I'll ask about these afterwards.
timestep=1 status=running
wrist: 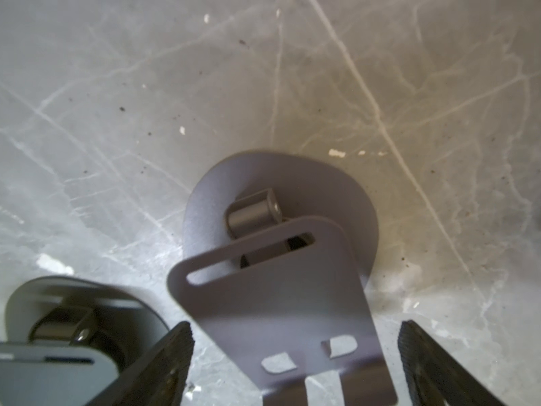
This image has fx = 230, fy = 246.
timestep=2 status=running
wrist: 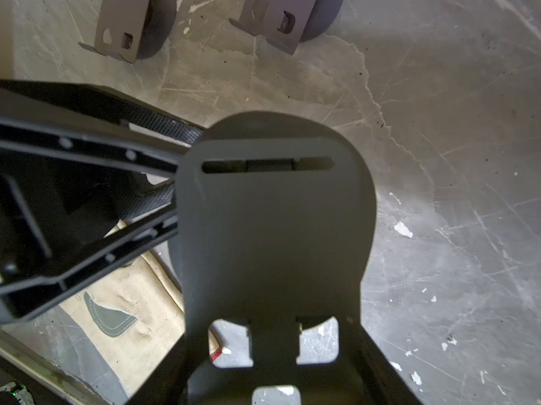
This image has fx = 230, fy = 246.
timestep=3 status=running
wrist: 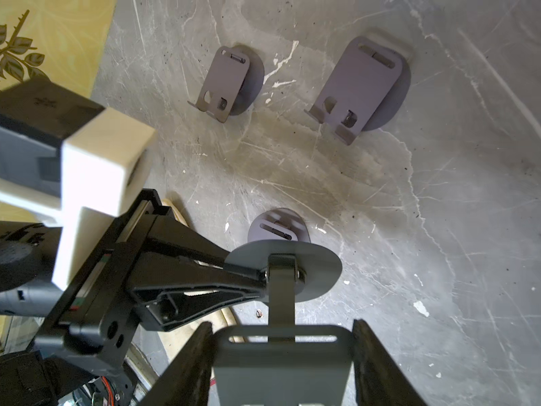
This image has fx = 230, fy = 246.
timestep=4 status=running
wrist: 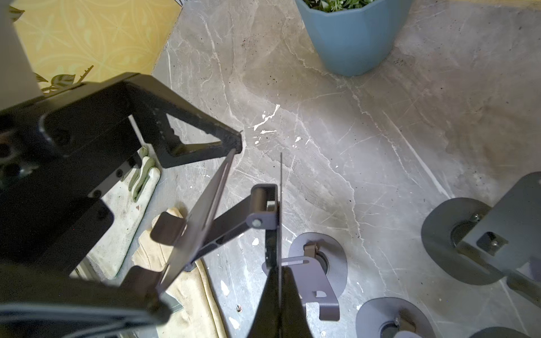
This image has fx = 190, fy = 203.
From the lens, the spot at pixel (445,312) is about 212 millimeters away.
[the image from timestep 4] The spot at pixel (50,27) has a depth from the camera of 387 millimeters.
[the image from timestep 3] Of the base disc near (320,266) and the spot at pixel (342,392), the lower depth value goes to the spot at pixel (342,392).
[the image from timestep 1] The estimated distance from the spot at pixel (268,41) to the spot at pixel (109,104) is 61 millimeters.
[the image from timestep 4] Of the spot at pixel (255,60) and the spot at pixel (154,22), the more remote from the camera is the spot at pixel (154,22).
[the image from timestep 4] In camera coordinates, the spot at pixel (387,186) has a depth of 254 millimeters.
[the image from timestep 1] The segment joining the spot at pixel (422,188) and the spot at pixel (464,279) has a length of 49 millimeters.
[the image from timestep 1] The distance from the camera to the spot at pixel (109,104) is 89 millimeters.
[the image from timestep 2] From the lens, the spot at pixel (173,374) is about 62 millimeters away.
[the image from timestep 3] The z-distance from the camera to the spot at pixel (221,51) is 300 millimeters.
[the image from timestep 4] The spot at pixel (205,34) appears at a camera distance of 442 millimeters.
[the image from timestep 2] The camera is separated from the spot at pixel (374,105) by 194 millimeters.
